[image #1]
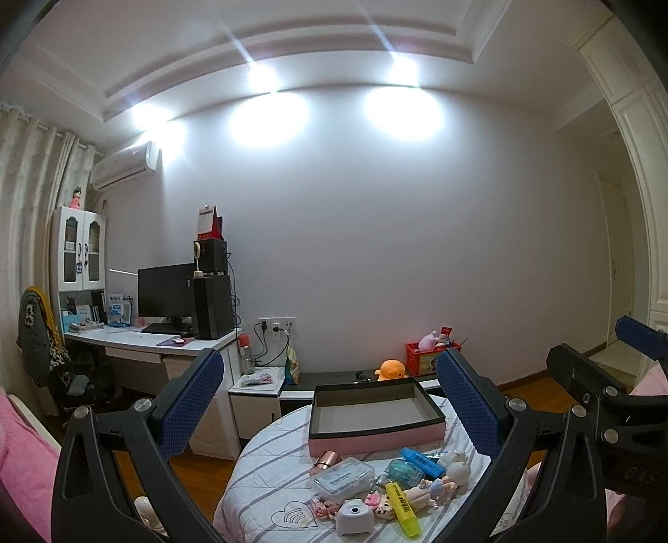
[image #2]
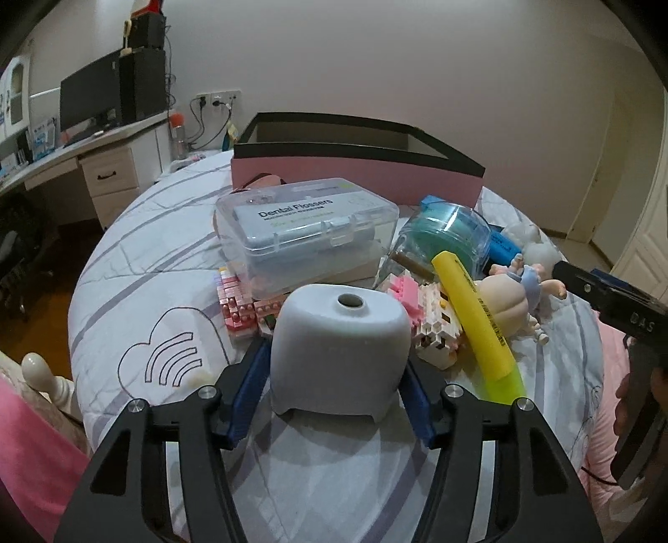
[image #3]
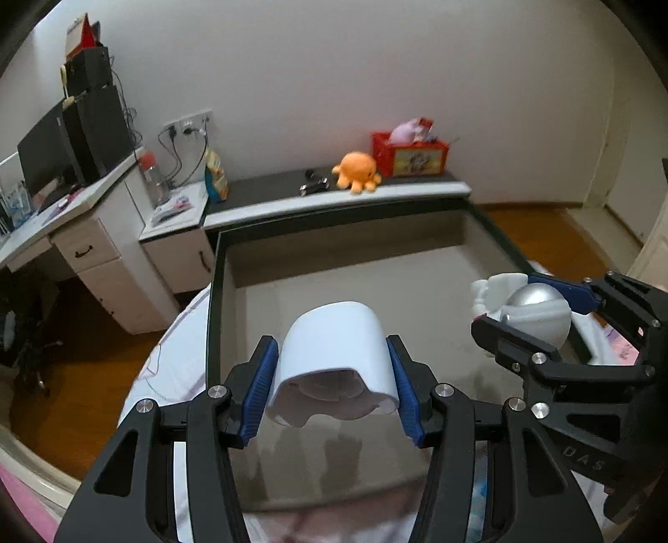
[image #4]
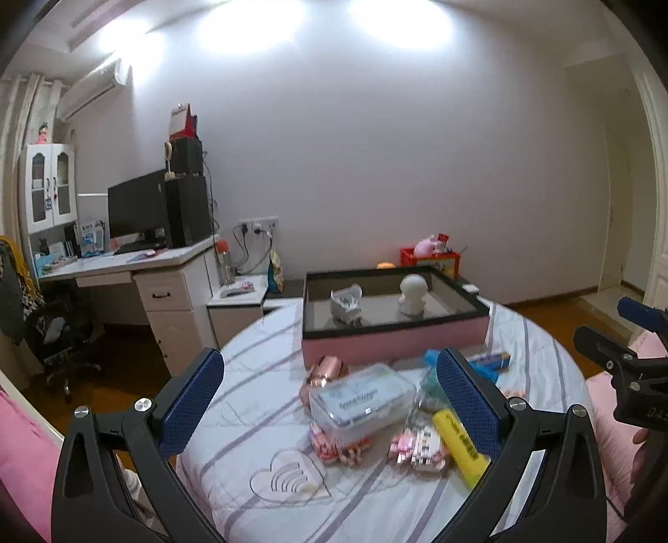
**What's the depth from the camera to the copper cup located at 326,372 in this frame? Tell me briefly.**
Somewhere near 0.26 m.

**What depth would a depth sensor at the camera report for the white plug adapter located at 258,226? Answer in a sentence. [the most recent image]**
The camera is 1.47 m from the white plug adapter located at 258,226.

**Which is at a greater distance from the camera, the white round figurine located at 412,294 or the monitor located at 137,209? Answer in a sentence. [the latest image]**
The monitor lies farther out.

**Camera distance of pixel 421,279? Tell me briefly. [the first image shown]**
About 1.66 m from the camera.

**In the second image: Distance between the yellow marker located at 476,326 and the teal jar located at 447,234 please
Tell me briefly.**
Around 0.07 m.

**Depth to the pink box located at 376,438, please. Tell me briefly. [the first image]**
Somewhere near 0.42 m.

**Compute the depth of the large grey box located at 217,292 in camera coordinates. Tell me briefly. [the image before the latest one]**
Maybe 0.19 m.

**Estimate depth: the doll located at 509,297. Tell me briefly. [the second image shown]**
Approximately 0.12 m.

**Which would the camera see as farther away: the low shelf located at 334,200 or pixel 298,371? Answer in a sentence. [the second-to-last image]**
The low shelf located at 334,200 is more distant.

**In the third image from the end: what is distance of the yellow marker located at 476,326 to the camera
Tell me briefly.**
Maybe 0.11 m.

